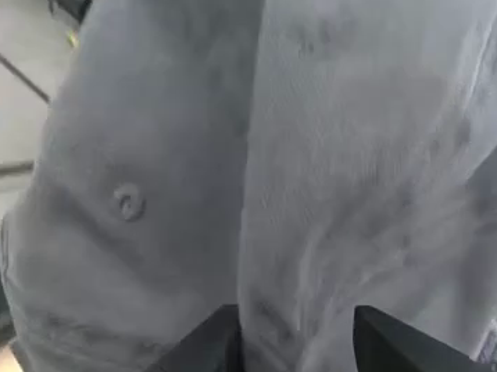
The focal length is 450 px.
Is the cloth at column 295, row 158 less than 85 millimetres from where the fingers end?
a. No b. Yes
b

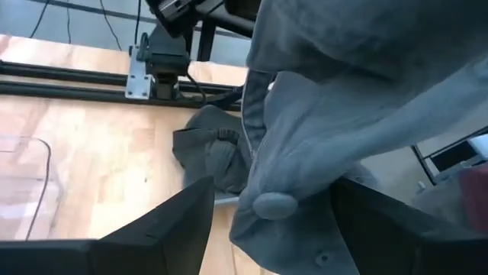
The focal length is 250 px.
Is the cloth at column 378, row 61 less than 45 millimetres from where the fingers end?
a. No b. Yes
a

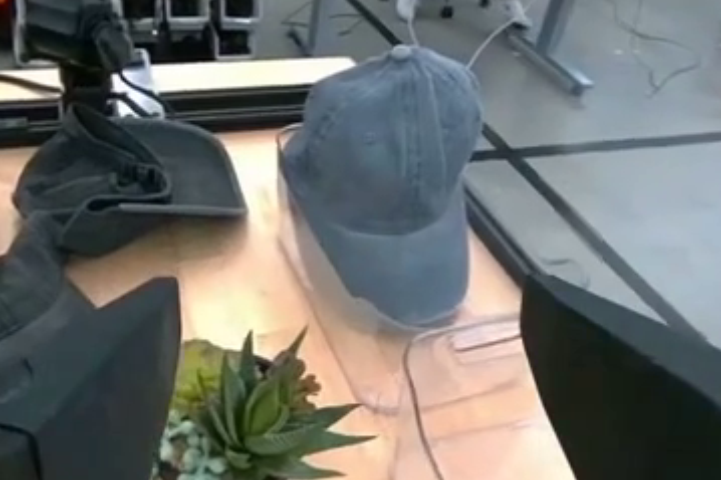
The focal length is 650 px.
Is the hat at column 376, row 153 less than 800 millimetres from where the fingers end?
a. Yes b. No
a

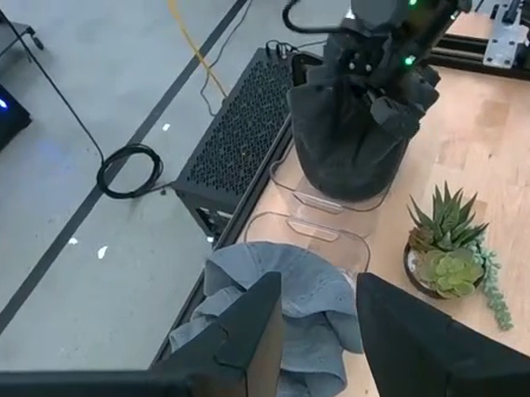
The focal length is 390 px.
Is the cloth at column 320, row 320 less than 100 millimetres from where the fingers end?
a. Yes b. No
b

